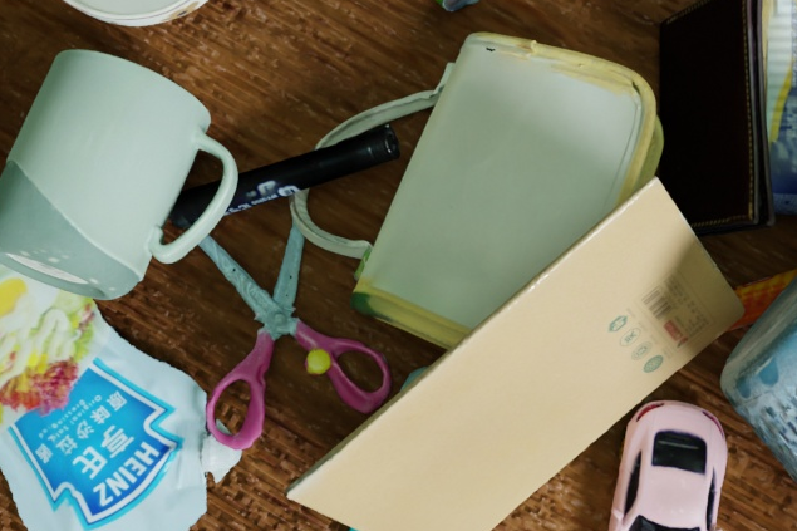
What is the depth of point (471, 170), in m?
0.57
